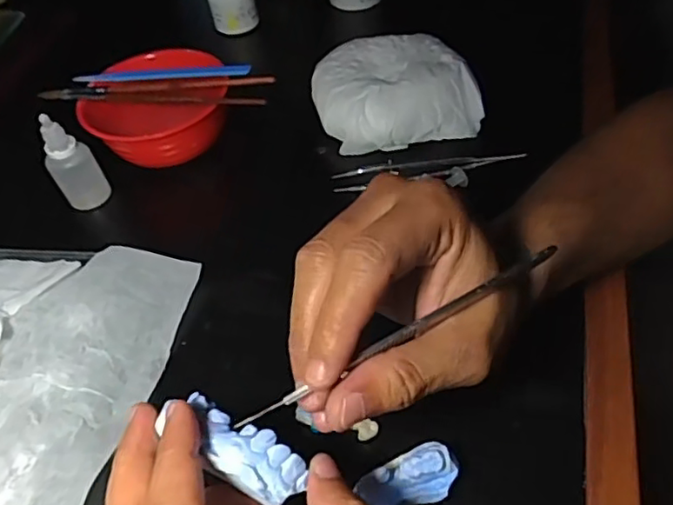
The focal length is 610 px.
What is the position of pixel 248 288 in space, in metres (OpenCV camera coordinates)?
(-0.056, 0.023, 0.395)

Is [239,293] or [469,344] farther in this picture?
[239,293]

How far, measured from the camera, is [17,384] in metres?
0.35

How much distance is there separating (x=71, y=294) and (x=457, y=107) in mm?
290

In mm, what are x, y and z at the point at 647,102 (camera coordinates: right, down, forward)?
(193, -93, 359)

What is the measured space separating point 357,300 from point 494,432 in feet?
0.47

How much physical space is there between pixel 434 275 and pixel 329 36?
52.3 cm

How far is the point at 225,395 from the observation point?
13.97 inches

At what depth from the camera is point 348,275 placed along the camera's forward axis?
0.21 m

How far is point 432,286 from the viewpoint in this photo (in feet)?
0.79

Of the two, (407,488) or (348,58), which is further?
(348,58)

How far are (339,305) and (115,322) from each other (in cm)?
20.9

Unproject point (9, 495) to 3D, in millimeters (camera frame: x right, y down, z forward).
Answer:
(-161, 119, 317)

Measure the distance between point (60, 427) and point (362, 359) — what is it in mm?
199

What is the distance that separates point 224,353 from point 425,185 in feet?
0.62

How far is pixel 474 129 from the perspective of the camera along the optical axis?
45.4 cm

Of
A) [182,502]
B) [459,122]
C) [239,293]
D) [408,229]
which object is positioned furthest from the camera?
[459,122]

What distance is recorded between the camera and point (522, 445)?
0.30m

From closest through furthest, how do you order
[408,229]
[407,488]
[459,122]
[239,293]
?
1. [408,229]
2. [407,488]
3. [239,293]
4. [459,122]

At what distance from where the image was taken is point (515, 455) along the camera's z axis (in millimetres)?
301

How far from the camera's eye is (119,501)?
8.48 inches

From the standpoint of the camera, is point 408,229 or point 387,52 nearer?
point 408,229

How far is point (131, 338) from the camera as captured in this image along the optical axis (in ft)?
1.21
